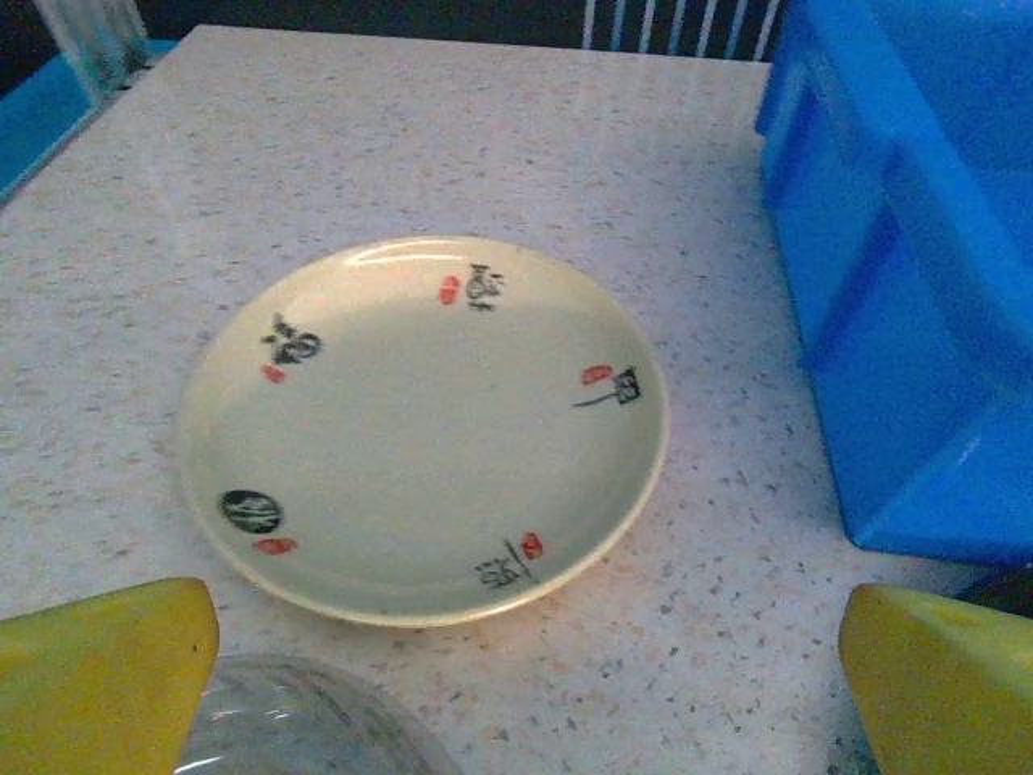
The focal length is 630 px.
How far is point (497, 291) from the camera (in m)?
0.242
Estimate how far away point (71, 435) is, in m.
0.205
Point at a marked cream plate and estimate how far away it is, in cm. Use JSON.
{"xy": [423, 423], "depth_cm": 21.0}
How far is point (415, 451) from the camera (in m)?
0.202
